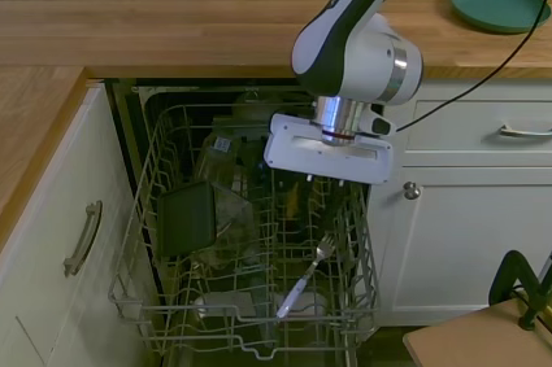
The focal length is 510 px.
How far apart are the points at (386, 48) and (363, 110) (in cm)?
13.1
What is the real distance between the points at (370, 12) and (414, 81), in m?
0.130
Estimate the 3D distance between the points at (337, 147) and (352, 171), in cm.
4.6
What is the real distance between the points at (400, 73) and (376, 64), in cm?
4.0
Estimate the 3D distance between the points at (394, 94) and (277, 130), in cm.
18.5
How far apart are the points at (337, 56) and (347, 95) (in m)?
0.066
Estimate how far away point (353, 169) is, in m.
0.792
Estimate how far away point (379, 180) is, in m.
0.802
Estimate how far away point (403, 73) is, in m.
0.661
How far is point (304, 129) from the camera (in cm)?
76.9
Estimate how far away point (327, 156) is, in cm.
78.2
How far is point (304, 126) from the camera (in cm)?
76.9
